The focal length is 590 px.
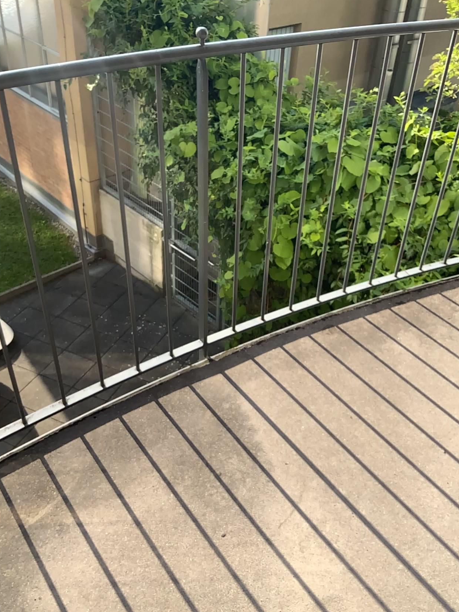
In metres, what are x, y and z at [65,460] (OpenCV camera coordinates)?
(-0.47, 0.45, 1.71)

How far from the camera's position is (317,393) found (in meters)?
1.97

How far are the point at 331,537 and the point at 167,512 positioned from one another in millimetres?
438

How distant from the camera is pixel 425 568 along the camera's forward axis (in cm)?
150

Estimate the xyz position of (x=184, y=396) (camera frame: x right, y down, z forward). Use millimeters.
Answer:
(-147, 296, 1936)

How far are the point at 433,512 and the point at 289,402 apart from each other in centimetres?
54

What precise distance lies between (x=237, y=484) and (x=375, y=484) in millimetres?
399

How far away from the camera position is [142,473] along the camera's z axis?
1685 millimetres

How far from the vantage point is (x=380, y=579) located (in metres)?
1.47

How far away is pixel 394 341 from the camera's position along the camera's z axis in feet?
7.18

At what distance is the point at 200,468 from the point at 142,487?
17cm

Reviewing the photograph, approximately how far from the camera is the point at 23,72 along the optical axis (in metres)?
1.24

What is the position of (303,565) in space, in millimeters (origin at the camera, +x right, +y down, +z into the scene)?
(187, 655, 1490)

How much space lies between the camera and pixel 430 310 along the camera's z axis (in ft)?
7.65

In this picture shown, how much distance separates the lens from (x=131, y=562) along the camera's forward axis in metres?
1.47

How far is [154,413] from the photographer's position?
6.12 ft

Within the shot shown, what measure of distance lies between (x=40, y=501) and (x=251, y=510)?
57cm
